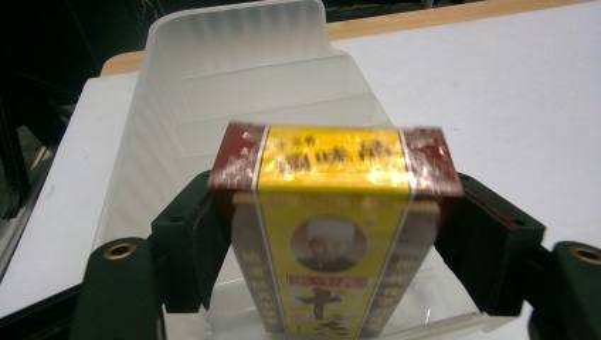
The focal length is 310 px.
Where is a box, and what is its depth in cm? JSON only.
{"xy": [339, 274], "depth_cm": 9.6}
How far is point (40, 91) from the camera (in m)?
1.05
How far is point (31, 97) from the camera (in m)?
1.03
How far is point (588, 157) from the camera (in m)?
0.24
